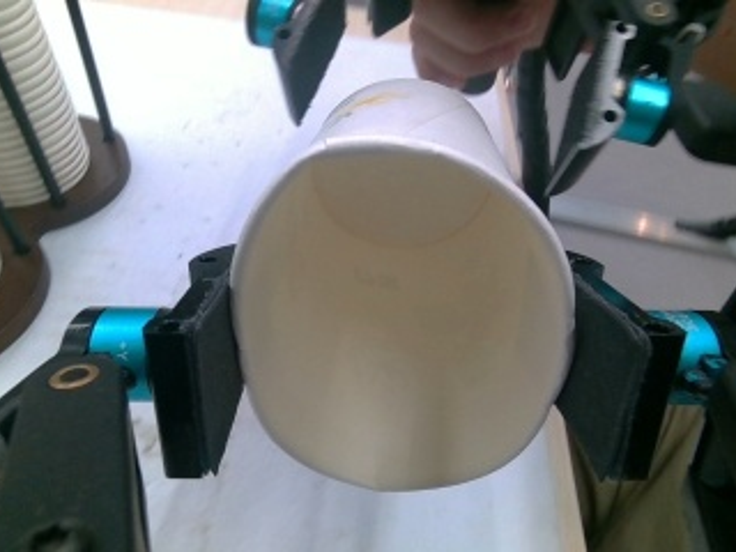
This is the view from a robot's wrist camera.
what depth is point (704, 238) at
In centimetres, please. No need to be exact.
Answer:
127 centimeters
Is point (146, 442) farther from the camera than point (658, 288)?
Answer:
no
Find the real distance, not the image one, between point (576, 224) and point (307, 486). In centimetres, please. No need to be exact.
Answer:
119 centimeters
Between point (1, 240) and point (576, 224), which is nearer the lens?
Answer:
point (1, 240)
Which object lies further away from the lens, point (537, 417) or point (307, 486)?
Answer:
point (307, 486)
Give the 3D distance separating point (146, 442) and point (537, 417). In centimetres, please. No need to be exact.
Answer:
18 centimeters
Distance, point (704, 238) to point (1, 240) in centimetres? No need to be exact.
Answer:
145 centimeters
